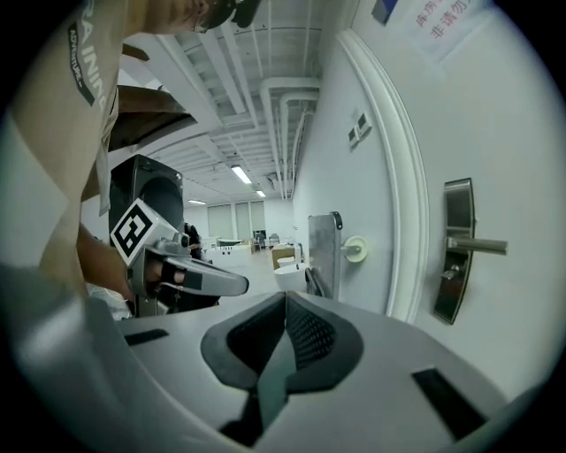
Comparing how far the spot at (172, 185) and the spot at (253, 226) are from the camera, the farther is the spot at (253, 226).
For the spot at (368, 166) versus the spot at (275, 195), closer to the camera is the spot at (368, 166).
The spot at (312, 129) has a depth from the camera of 135 cm.
Seen from the camera, the spot at (355, 245) lies at a depth of 56 cm.
The distance between the lens and the spot at (189, 159) is 225 cm.
A straight line from the spot at (253, 226) to the spot at (275, 195) would be 140 cm long.
From the spot at (355, 245) to the spot at (172, 185) it is 158 cm.
